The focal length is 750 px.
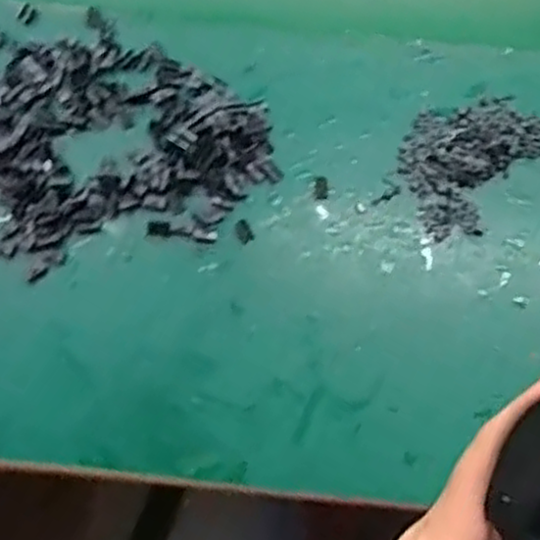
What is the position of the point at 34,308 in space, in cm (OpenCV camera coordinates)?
(-13.7, 2.2, 45.2)

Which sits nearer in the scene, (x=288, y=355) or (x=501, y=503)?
(x=501, y=503)

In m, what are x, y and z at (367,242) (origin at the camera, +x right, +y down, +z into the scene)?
(0.060, -0.017, 0.457)

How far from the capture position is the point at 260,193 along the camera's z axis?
47.0cm

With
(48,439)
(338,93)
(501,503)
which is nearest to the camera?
(501,503)

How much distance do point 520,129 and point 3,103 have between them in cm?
33.7

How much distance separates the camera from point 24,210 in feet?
1.525

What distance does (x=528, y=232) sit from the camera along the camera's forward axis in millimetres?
458

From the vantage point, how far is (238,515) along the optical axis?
0.530 m

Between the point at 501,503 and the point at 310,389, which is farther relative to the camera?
the point at 310,389

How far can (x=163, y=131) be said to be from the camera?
48.1 centimetres

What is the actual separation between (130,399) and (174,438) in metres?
0.033

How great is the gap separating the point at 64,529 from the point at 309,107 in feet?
2.573

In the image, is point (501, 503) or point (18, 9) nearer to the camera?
point (501, 503)

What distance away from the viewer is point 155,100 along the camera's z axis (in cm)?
48.7

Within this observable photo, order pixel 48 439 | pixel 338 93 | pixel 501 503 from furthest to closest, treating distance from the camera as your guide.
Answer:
pixel 338 93 > pixel 48 439 > pixel 501 503

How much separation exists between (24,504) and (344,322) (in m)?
0.735

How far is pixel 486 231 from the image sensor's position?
0.458 meters

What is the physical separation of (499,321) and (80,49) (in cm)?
32.3

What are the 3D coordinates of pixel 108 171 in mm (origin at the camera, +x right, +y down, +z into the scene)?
(-101, -62, 472)

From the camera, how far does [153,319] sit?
0.451 meters

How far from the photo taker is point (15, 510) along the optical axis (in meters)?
1.019

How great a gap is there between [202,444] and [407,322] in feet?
0.444
